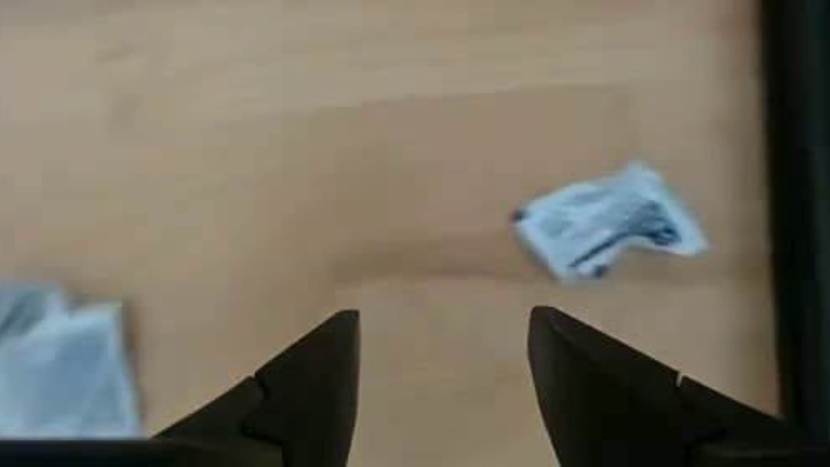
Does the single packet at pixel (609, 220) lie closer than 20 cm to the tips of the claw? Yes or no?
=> Yes
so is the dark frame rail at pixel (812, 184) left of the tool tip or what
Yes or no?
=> No
